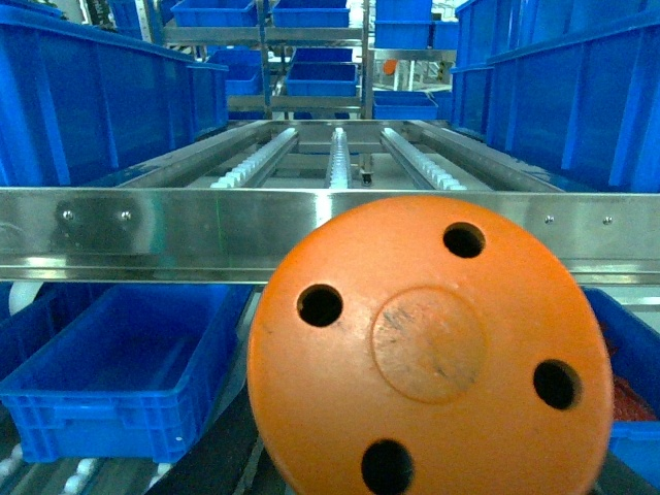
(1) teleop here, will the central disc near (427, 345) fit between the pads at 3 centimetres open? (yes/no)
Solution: yes
